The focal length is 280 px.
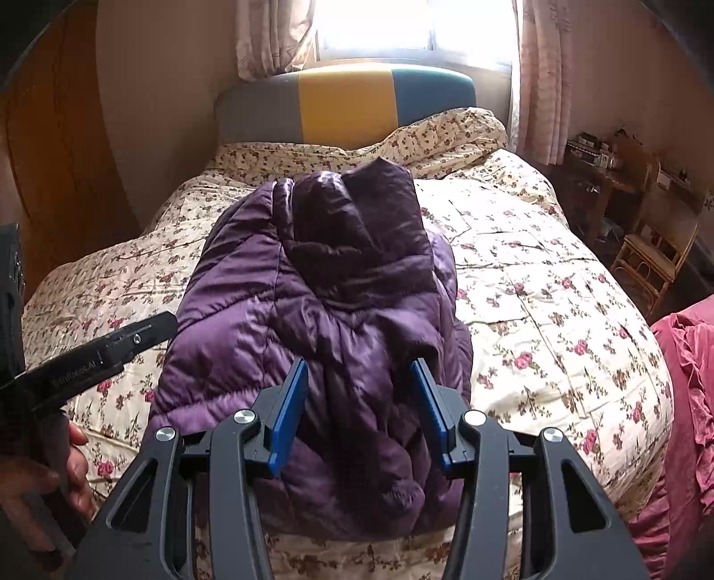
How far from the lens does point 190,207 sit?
2.213 feet

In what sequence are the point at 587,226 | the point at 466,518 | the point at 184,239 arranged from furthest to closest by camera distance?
1. the point at 587,226
2. the point at 184,239
3. the point at 466,518

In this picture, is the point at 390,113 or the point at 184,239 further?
the point at 390,113

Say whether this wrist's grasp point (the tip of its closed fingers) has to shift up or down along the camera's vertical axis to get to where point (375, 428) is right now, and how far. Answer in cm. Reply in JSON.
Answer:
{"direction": "down", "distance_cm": 2.1}

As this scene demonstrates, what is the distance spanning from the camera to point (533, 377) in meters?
0.228

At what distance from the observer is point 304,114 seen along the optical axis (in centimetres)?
87.6

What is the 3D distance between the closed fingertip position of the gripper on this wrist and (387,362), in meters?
0.016

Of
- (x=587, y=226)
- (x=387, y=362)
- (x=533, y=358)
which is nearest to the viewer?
(x=387, y=362)

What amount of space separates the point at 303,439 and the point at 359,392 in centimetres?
3.8

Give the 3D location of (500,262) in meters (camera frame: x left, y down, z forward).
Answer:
(-0.215, -0.057, 0.369)

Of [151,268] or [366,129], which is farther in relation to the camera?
[366,129]

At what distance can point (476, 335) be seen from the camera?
27.4 centimetres

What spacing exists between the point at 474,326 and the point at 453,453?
0.799 ft

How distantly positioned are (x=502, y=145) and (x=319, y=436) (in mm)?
1208

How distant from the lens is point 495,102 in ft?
3.308

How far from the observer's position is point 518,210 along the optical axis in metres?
0.479

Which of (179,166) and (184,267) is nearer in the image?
(184,267)

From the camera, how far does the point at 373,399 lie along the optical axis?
0.389ft

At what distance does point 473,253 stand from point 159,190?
5.619 feet

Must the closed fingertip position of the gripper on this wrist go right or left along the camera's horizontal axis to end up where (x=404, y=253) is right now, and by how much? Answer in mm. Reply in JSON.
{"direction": "right", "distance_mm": 30}

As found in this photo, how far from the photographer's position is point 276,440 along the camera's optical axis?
70 millimetres

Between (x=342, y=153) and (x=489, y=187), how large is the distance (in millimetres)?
519

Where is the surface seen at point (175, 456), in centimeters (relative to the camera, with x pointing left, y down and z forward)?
(4.9, 4.2, 5.4)

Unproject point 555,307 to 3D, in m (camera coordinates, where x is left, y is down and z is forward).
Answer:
(-0.267, 0.009, 0.297)

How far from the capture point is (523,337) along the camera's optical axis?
0.269 metres

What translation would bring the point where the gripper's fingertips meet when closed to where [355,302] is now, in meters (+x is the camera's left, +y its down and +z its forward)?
(0.001, -0.035, 0.034)

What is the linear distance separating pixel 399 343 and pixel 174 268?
1.448 ft
